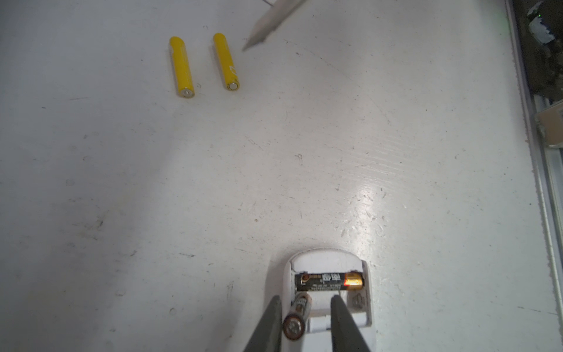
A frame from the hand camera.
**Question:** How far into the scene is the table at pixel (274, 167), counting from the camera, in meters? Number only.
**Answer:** 0.148

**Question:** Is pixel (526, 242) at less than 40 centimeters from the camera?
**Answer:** Yes.

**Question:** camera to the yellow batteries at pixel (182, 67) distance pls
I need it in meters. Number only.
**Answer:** 0.144

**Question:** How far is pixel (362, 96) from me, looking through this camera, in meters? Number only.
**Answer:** 0.183

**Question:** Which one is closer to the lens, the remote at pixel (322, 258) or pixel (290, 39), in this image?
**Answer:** remote at pixel (322, 258)

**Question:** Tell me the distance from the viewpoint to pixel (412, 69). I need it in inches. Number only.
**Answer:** 8.1

